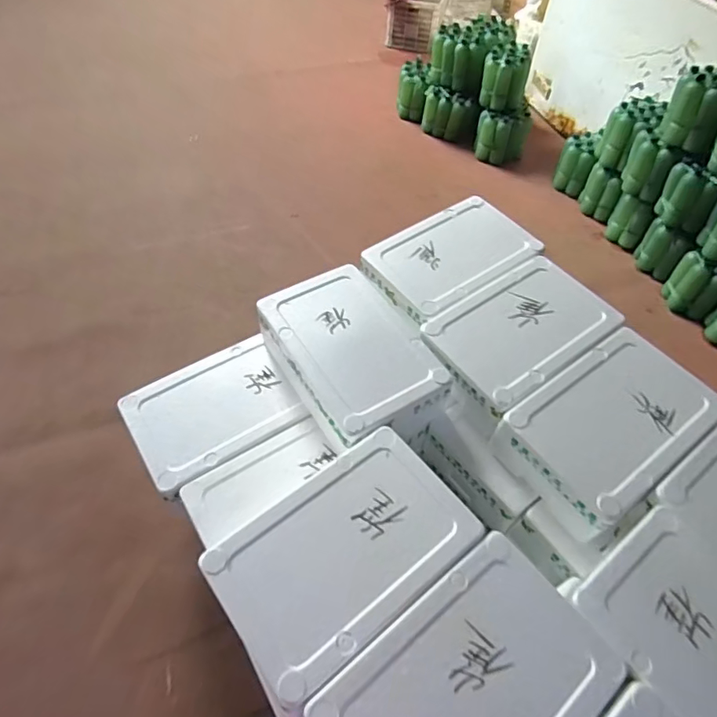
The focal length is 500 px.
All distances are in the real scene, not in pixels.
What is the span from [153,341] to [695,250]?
1993 millimetres

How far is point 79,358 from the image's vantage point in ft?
5.784

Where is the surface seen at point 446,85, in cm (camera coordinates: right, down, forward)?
(43.3, -134.3, 246.4)

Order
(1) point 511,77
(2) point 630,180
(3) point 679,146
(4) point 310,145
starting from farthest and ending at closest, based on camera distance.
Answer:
1. (4) point 310,145
2. (1) point 511,77
3. (2) point 630,180
4. (3) point 679,146

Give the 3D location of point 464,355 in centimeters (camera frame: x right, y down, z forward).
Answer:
(23.6, -0.6, 111.3)

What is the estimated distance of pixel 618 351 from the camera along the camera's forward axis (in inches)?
43.64

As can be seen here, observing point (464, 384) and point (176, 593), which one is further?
point (176, 593)

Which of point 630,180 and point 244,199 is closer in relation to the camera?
point 630,180

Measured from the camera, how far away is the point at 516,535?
3.661 feet

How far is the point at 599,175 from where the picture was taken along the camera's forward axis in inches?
84.85

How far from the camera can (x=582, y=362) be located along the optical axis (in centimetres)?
109.6

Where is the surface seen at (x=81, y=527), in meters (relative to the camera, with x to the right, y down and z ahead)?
(-0.784, 0.478, 1.419)

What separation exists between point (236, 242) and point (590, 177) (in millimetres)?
1577

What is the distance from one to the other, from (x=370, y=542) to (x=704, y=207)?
1691 millimetres

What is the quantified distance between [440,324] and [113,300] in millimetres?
1474

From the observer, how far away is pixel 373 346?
3.660 feet

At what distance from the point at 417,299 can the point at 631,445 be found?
559mm

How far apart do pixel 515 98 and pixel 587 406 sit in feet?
5.949

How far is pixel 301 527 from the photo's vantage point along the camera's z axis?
0.875 metres

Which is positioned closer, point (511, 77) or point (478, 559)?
point (478, 559)

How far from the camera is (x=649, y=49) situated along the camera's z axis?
2.040 m

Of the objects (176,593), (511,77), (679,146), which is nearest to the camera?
(176,593)

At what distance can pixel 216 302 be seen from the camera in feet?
6.619
